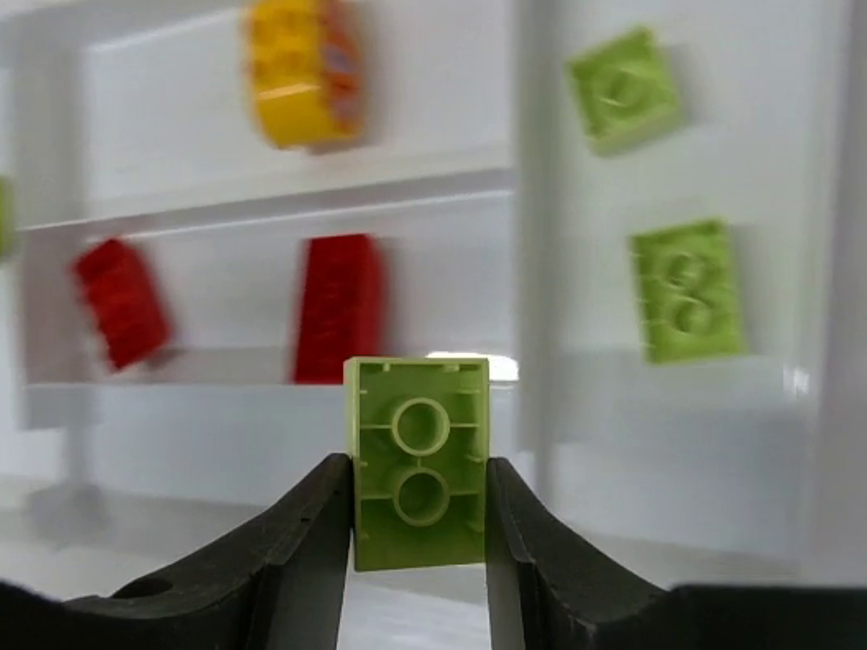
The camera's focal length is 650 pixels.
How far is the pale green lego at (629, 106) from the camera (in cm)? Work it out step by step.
Physical span ≈ 3.6 cm
Endpoints: (604, 45), (643, 140)
Span in the image = √((643 - 604)² + (140 - 45)²) = 103 px
Distance = focal length × physical span / span in the image = 650 × 3.6 / 103 = 22.7 cm
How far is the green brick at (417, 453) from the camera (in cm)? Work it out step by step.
Physical span ≈ 4.7 cm
Endpoints: (417, 358), (417, 567)
Span in the image = 567 - 358 = 209 px
Distance = focal length × physical span / span in the image = 650 × 4.7 / 209 = 14.6 cm
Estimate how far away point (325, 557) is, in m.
0.112
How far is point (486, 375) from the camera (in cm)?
14.9
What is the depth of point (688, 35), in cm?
23.4
